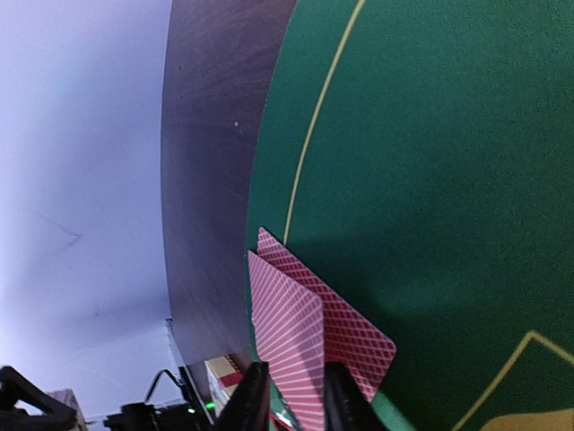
1. Check: the top card @ x=291, y=332 nearer than 7.4 centimetres to camera?
A. No B. Yes
A
2. I'm trying to figure out if point x=345, y=349 or point x=124, y=39 is closer to the camera. Which?
A. point x=124, y=39 B. point x=345, y=349
B
3. need distance point x=201, y=24 to point x=232, y=344
A. 13.5 centimetres B. 7.0 centimetres C. 50.7 centimetres D. 26.1 centimetres
D
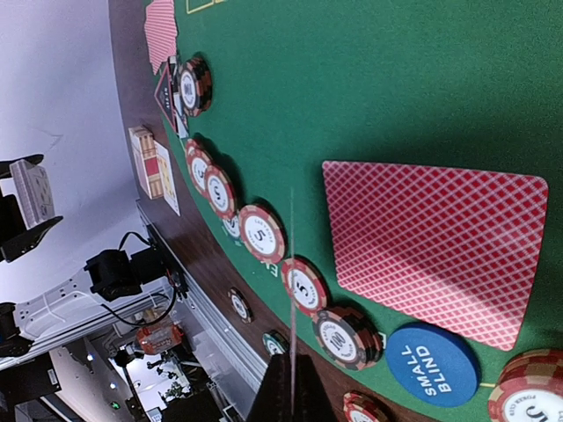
4. Check: the flat card @ x=431, y=250 nearer than 20 centimetres to camera?
A. No B. Yes
B
5. I'm trying to figure out if the blue disc @ x=431, y=363 or point x=46, y=90 is closer to the camera. Which?
A. the blue disc @ x=431, y=363 B. point x=46, y=90
A
6. need distance point x=336, y=265 to the flat card @ x=431, y=250
A. 2.6 centimetres B. 11.5 centimetres C. 5.4 centimetres D. 24.1 centimetres
C
